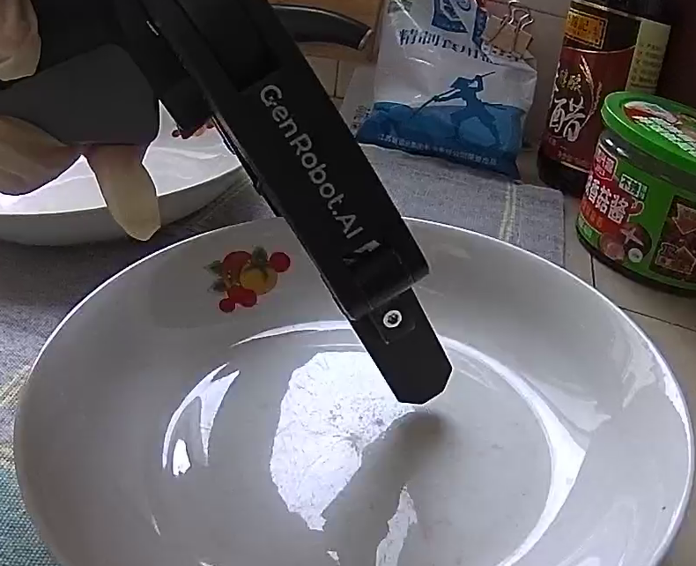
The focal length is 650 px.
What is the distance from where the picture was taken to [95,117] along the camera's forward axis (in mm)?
165

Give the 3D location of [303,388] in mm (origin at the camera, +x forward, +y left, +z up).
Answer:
(184, 13, -30)

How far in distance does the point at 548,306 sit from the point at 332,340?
0.07 m

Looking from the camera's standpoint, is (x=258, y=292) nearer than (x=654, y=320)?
Yes

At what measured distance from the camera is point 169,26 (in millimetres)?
115

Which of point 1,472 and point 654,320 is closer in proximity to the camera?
point 1,472

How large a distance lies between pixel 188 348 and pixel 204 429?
0.093ft

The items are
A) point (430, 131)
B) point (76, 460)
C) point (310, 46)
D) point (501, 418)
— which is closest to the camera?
point (76, 460)

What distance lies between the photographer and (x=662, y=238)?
0.31 m

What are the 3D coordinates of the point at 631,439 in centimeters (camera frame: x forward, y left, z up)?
(14.9, -7.1, -3.6)

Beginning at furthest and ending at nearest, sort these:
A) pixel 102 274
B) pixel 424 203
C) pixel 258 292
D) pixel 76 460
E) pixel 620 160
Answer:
1. pixel 424 203
2. pixel 620 160
3. pixel 102 274
4. pixel 258 292
5. pixel 76 460

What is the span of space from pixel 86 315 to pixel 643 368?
151mm

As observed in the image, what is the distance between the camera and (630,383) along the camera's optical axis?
162 millimetres

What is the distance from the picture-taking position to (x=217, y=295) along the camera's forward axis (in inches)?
7.81

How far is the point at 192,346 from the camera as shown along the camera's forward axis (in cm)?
19.0

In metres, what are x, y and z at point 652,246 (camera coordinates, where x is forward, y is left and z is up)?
(0.312, -0.155, 0.024)

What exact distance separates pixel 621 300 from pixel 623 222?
0.04 m

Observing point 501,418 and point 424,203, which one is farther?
point 424,203

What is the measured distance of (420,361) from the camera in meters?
0.15

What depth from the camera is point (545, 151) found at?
1.399 ft

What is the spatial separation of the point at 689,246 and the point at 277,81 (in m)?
0.26

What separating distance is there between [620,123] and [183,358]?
24.4 centimetres

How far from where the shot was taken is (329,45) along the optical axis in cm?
45.7
